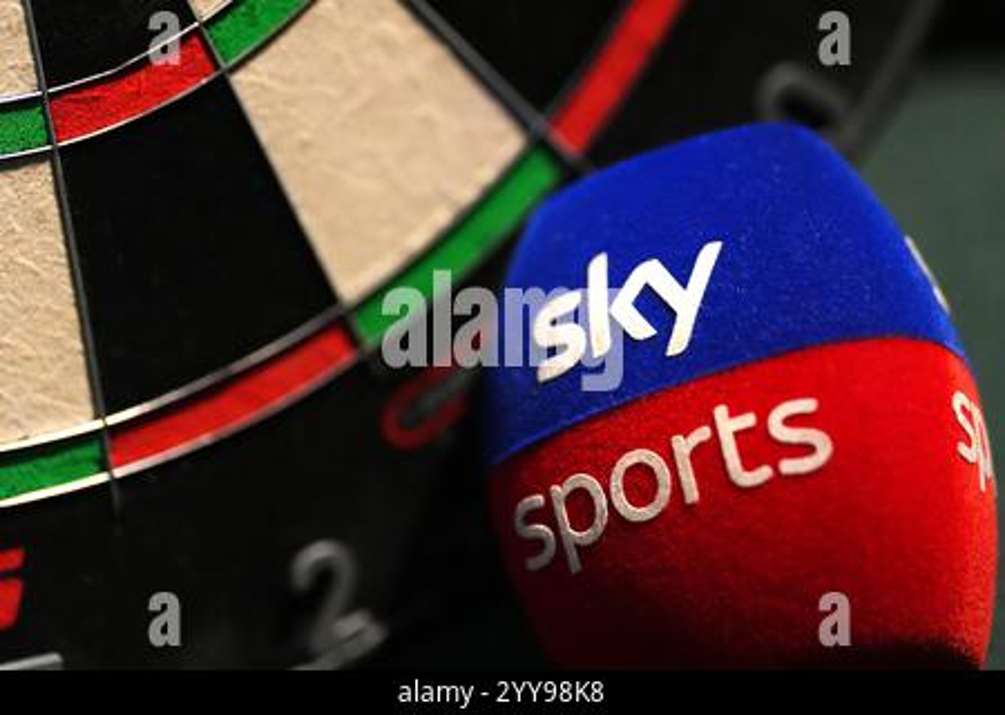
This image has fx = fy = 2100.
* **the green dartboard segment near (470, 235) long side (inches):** 2
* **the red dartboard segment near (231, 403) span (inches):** 2
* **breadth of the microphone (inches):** 3
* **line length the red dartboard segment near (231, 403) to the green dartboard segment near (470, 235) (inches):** 2
